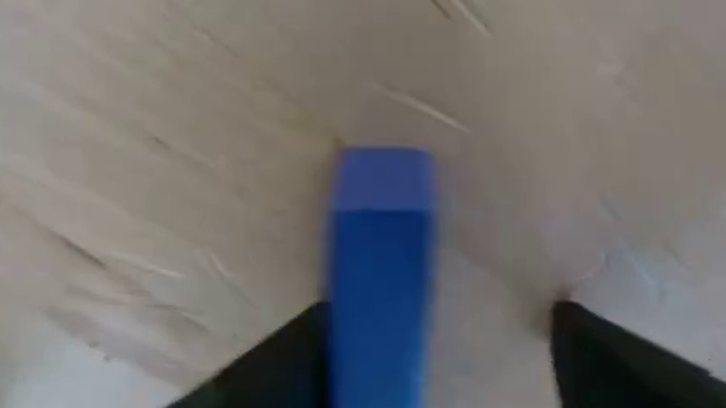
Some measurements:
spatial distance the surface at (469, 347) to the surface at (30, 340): 0.087 m
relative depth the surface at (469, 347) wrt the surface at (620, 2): 0.025 m
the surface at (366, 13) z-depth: 0.086 m
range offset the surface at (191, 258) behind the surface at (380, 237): 0.027 m
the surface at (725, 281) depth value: 0.097 m
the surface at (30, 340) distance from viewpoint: 0.114 m
